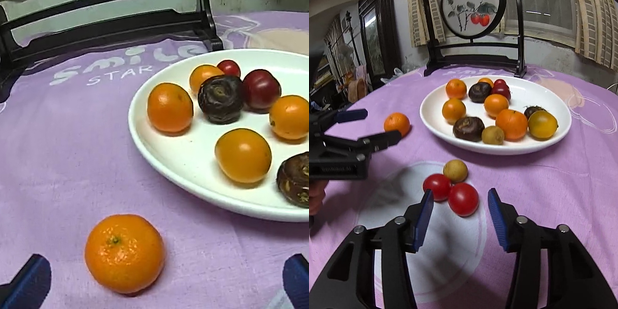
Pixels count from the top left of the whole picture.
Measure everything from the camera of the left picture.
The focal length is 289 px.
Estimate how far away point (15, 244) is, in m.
0.189
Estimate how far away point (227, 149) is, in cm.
18.7
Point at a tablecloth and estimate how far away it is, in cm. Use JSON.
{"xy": [25, 167], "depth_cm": 25.2}
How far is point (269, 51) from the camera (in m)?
0.315
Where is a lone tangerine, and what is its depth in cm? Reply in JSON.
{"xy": [125, 254], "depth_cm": 14.3}
